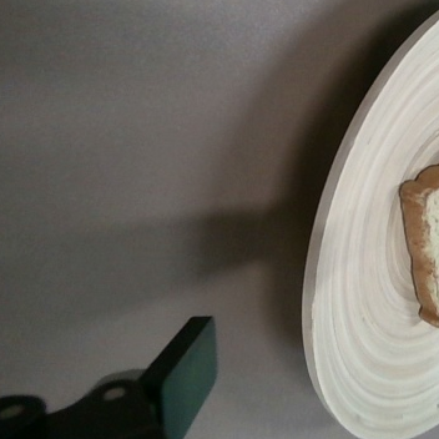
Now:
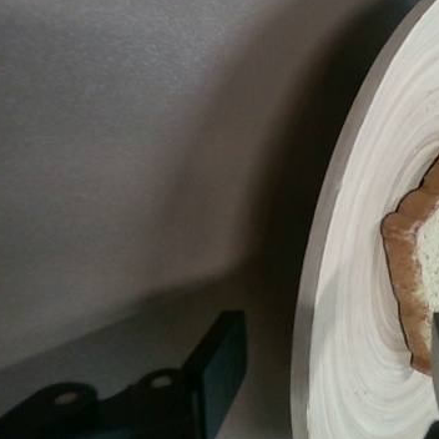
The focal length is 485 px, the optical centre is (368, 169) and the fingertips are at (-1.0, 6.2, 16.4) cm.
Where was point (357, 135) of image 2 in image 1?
[371, 106]
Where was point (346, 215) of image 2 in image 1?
[363, 170]
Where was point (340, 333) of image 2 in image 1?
[352, 265]
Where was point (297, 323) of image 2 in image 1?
[312, 240]
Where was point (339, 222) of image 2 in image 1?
[355, 174]
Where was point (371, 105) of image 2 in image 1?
[386, 85]
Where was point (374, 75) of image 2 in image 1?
[393, 62]
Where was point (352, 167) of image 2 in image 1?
[368, 132]
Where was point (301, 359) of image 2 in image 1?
[312, 266]
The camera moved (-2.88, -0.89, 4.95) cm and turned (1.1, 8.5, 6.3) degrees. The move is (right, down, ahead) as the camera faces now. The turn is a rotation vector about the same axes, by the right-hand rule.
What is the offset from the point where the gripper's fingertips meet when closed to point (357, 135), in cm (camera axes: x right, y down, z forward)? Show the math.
Same point in image 1: (371, 106)
Lens distortion: small
Without the rotation = (371, 106) rotated by (-1.1, -8.5, -6.3) degrees = (292, 119)
Disparity in x = 292 - 357 = -65 px
Pixels from centre = 292 - 368 = -76 px
Depth = (focal length × move right - pixels from centre × move ahead) / disparity = (485 × (-2.88) - (-76) × 4.95) / (-65) = (-1396.8 - (-376.2)) / (-65) = -1020.6 / (-65) = 15.7 cm
Right of the camera = (x - centre x) × depth / focal length = (357 - 368) × 15.7 / 485 = -0.4 cm
Down from the camera = (y - centre y) × depth / focal length = (135 - 169) × 15.7 / 485 = -1.1 cm
From the fingertips = (right, down, depth) - fingertips = (-0.4, -1.1, 15.7) - (-1.0, 6.2, 16.4) = (0.6, -7.3, -0.7) cm
Between the fingers? no
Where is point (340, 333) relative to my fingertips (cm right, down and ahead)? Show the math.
Same point in image 1: (352, 265)
Lens distortion: small
Without the rotation = (352, 265) rotated by (-1.1, -8.5, -6.3) degrees = (290, 281)
Disparity in y = 281 - 333 = -52 px
Pixels from centre = 281 - 169 = 112 px
Depth = (focal length × move down - pixels from centre × move ahead) / disparity = (485 × (-0.89) - 112 × 4.95) / (-52) = (-431.65 - 554.4) / (-52) = -986.05 / (-52) = 19.0 cm
Right of the camera = (x - centre x) × depth / focal length = (340 - 368) × 19.0 / 485 = -1.1 cm
Down from the camera = (y - centre y) × depth / focal length = (333 - 169) × 19.0 / 485 = 6.4 cm
From the fingertips = (right, down, depth) - fingertips = (-1.1, 6.4, 19.0) - (-1.0, 6.2, 16.4) = (-0.1, 0.2, 2.6) cm
Between the fingers? no
